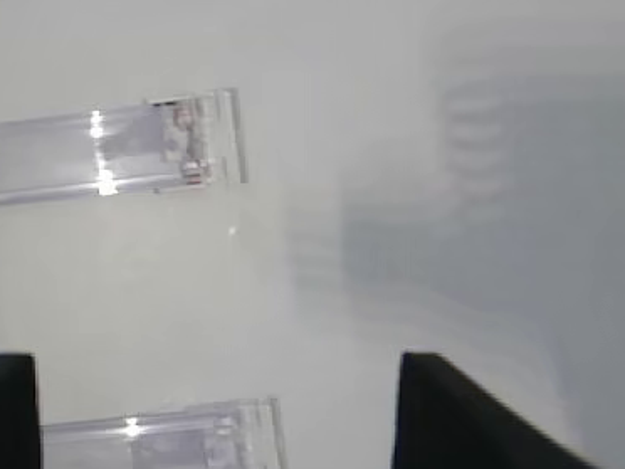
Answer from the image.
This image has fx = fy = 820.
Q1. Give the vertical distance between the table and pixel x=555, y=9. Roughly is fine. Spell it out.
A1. zero centimetres

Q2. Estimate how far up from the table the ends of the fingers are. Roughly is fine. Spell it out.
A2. twenty-one centimetres

